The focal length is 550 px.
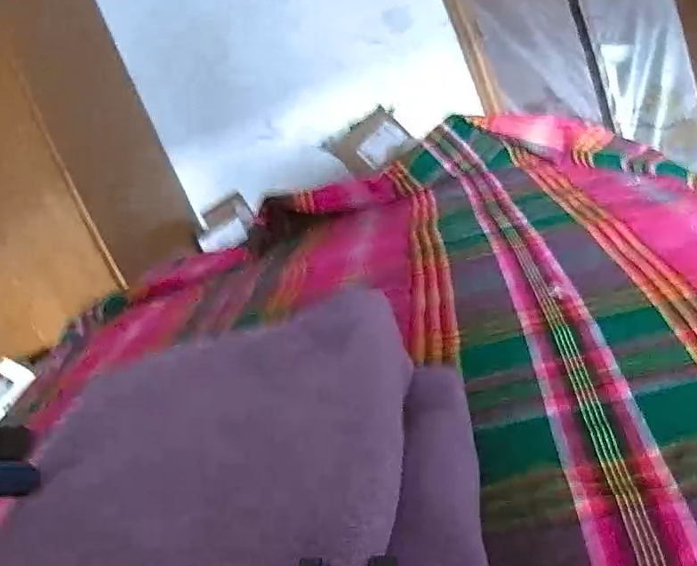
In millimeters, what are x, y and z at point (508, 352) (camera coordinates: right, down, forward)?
(84, 34, 278)

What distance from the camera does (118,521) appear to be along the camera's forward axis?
7.18 inches

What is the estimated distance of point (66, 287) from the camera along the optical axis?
1.239m

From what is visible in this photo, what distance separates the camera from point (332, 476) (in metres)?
0.166

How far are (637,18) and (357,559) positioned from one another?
2077 mm

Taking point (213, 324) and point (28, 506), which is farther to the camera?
point (213, 324)

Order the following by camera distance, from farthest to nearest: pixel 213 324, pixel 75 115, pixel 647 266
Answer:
pixel 75 115 → pixel 213 324 → pixel 647 266

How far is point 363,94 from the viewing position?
1.571m

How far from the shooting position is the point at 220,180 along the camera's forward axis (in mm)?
1722

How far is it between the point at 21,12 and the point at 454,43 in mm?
1161

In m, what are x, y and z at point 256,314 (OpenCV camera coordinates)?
(-0.080, 0.027, 0.477)

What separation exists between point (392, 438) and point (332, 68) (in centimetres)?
154.0

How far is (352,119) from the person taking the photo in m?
1.604

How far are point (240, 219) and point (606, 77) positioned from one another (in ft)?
4.392

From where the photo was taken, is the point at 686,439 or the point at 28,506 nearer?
the point at 686,439

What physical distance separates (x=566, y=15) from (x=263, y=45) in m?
1.004

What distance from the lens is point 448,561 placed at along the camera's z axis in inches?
5.64

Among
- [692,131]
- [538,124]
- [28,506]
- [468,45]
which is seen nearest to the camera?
[28,506]

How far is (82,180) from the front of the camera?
120.6cm

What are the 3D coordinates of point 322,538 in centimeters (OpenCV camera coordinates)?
(-0.8, 7.1, 14.1)

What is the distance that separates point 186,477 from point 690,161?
2137mm

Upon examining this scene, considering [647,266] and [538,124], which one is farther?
[538,124]

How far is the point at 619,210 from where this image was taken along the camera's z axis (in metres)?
0.416
